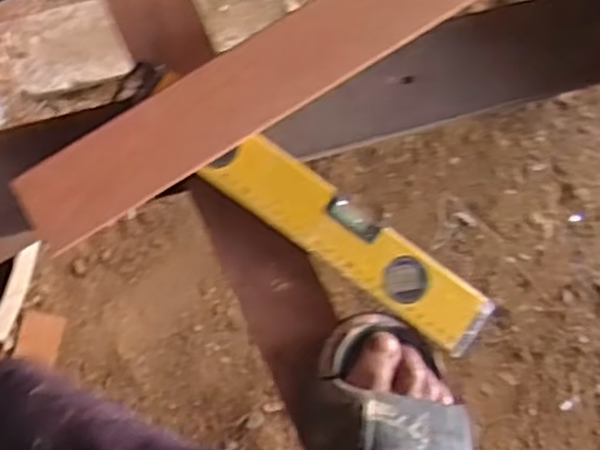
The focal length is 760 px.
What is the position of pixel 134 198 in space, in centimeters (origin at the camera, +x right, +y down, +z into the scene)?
(-12.4, -1.9, 55.5)

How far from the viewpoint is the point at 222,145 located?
0.57 metres

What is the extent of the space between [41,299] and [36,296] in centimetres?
1.1

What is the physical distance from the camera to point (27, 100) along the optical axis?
1.38m

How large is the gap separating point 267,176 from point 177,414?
3.333 ft

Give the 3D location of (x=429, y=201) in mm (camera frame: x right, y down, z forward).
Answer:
(250, -47, 1542)

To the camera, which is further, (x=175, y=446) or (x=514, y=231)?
(x=514, y=231)

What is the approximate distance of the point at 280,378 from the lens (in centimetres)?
61.6

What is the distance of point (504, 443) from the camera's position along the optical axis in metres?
1.62

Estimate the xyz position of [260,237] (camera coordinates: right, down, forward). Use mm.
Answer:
(-32, 10, 604)

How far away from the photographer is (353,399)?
1.861ft

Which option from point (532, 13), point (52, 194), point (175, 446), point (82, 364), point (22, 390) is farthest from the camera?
point (82, 364)

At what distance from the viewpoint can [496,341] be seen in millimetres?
1630

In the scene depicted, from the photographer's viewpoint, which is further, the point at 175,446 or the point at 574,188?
the point at 574,188

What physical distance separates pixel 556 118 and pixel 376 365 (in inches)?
47.46

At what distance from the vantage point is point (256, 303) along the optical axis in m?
0.61

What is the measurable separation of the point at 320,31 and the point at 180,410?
1071 mm

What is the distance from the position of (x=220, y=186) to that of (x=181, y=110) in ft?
0.21

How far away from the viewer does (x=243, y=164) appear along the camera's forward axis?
57.8cm

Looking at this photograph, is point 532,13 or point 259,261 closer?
point 259,261

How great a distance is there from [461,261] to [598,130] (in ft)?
1.36

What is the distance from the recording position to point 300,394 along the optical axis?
60.2 centimetres

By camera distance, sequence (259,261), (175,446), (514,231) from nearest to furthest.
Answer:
(175,446) < (259,261) < (514,231)
